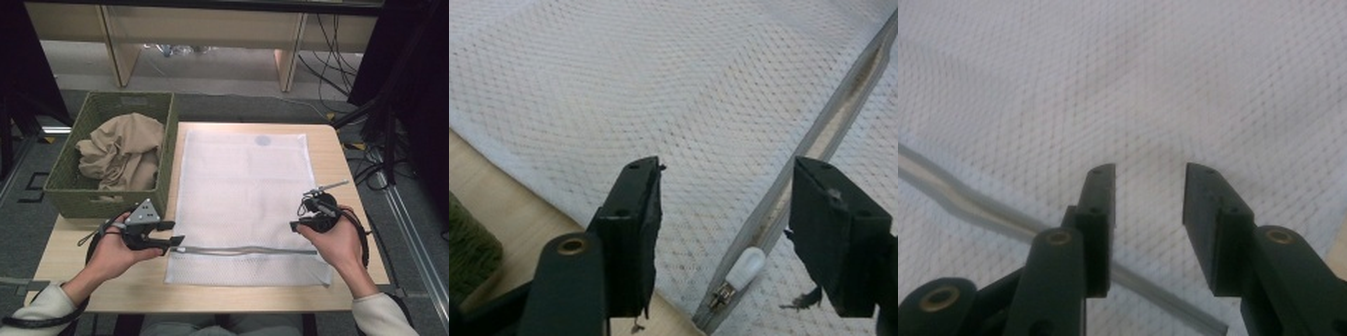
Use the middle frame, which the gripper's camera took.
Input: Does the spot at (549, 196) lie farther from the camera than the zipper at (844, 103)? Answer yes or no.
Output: no
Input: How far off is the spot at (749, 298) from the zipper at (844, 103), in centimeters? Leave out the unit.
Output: 14.5
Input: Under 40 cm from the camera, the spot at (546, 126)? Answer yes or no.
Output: yes
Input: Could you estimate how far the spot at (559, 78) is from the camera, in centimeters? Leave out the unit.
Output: 23.8
